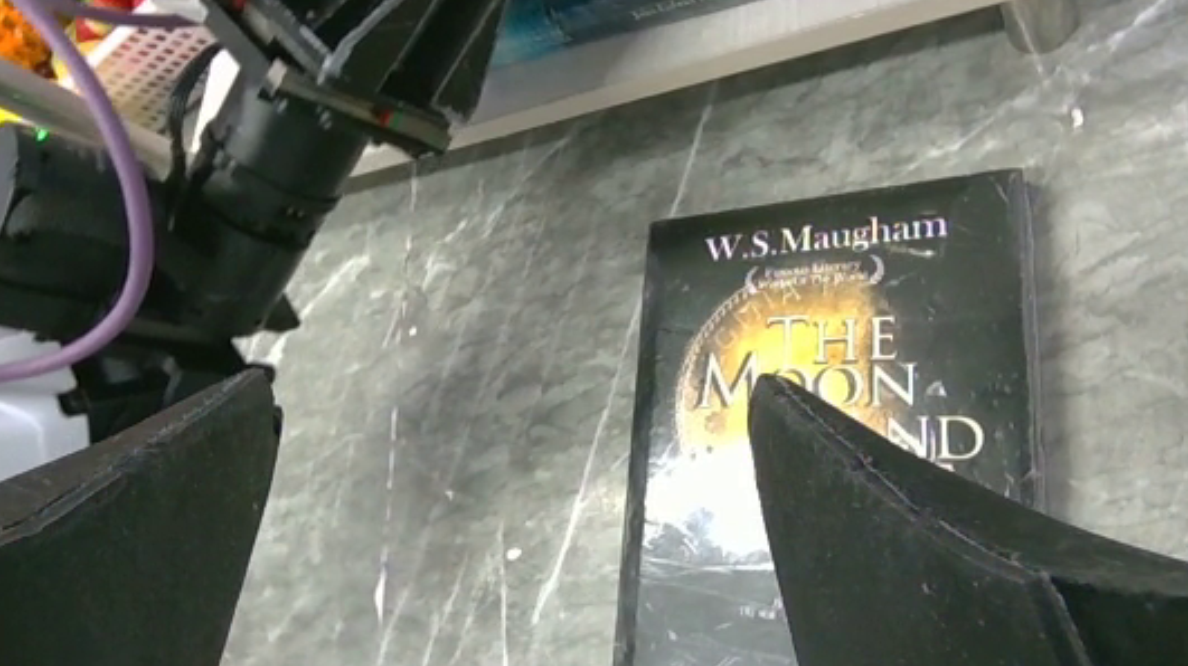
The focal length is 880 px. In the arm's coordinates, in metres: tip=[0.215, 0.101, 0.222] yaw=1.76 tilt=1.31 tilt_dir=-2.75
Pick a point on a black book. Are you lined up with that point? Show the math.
Black book: at (889, 298)
Spot straight below the gripper: (904, 518)
Offset right in the picture ≈ 0.011 m
Offset up in the picture ≈ 0.076 m
Picture right, in the arm's axes = (cos(yaw), sin(yaw)) = (cos(1.76), sin(1.76)) = (-0.188, 0.982)
Picture up, in the arm's axes = (-sin(yaw), cos(yaw)) = (-0.982, -0.188)
Move = offset right × picture right + offset up × picture up = 0.011 × (-0.188, 0.982) + 0.076 × (-0.982, -0.188) = (-0.077, -0.003) m
Goal = tip + move = (0.215, 0.101) + (-0.077, -0.003) = (0.138, 0.098) m
Length of the move = √((-0.077)² + (-0.003)²) = 0.077 m
Lined up (within 0.02 m)? 0.077 ≥ 0.02, so no
